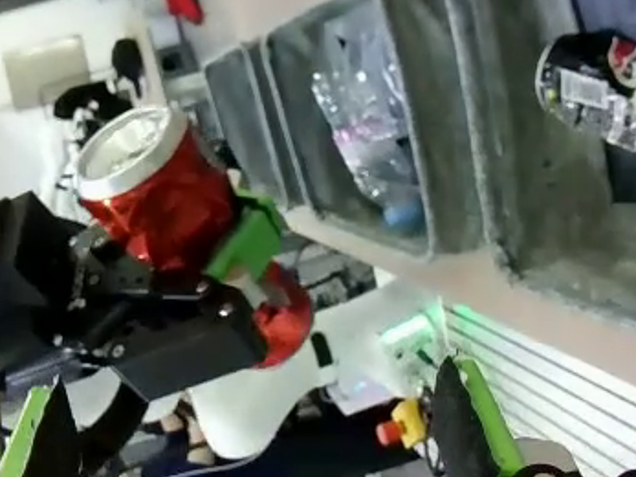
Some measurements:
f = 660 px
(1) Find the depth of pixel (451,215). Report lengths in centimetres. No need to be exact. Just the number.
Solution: 49
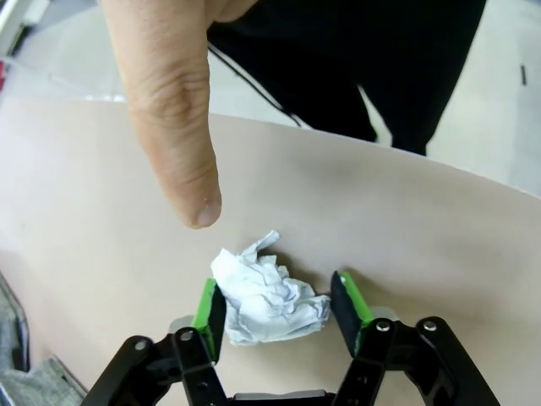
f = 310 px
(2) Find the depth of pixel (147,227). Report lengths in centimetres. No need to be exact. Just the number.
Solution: 21
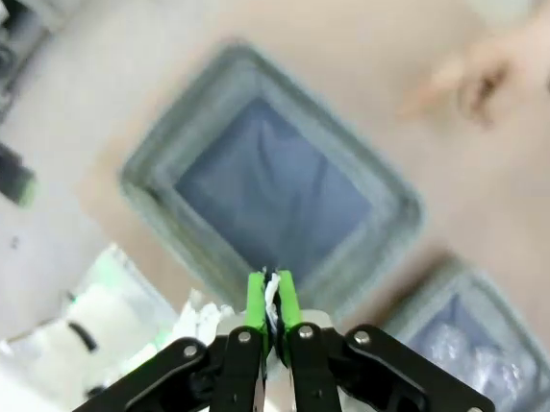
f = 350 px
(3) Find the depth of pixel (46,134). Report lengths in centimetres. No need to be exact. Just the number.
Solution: 145
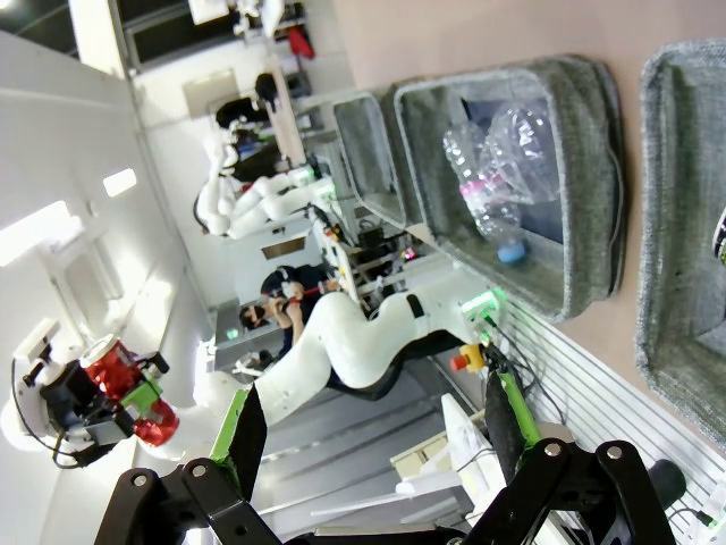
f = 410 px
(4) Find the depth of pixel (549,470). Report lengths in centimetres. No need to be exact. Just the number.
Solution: 9
